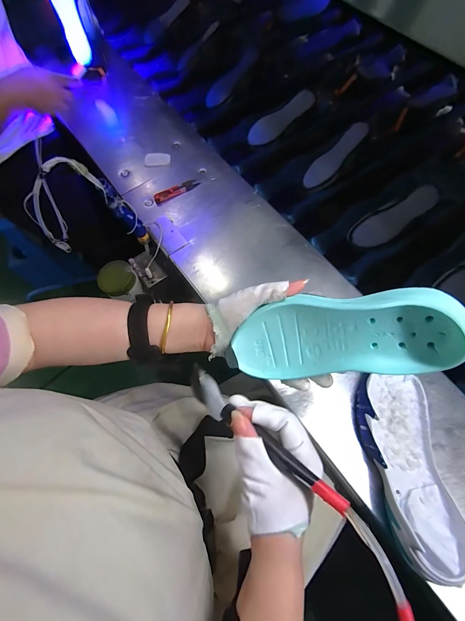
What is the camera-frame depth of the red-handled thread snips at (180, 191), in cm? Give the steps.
Opposite edges: (155, 202), (200, 180)
Real size parallel to the image plane ≈ 10.5 cm
Size in the image = √((200 − 155)² + (202 − 180)²) = 50 px
Focal length ≈ 290 px
Depth = focal length × real size ÷ size in the image = 290 × 10.5 ÷ 50 = 60.9 cm
